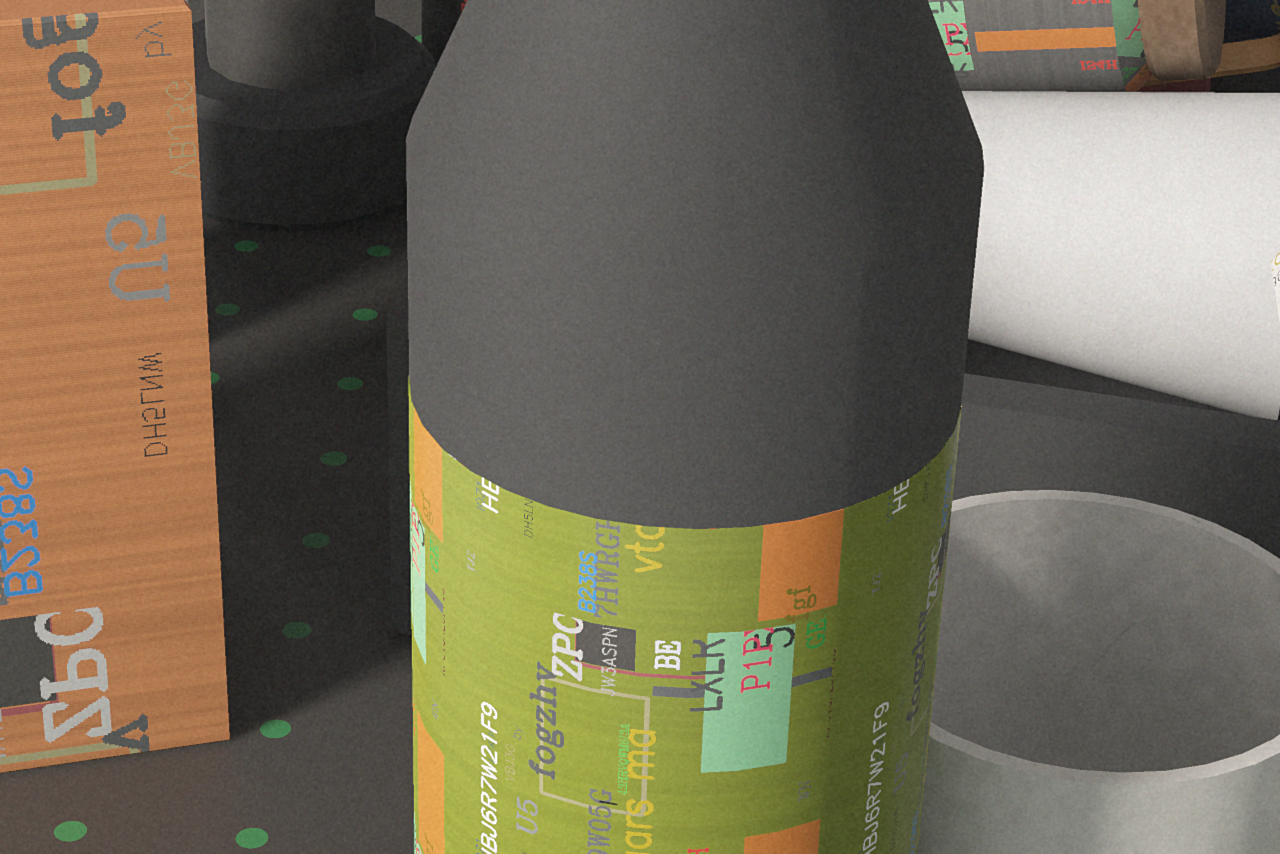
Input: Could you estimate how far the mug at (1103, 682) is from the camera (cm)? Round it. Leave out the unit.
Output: 54
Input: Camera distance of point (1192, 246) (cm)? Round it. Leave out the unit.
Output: 65
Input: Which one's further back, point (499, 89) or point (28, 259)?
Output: point (28, 259)
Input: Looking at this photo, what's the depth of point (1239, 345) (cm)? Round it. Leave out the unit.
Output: 65
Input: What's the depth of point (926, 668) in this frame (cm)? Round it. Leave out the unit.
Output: 41
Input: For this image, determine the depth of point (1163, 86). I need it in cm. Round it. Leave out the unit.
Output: 81
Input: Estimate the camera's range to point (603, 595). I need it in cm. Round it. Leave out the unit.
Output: 38
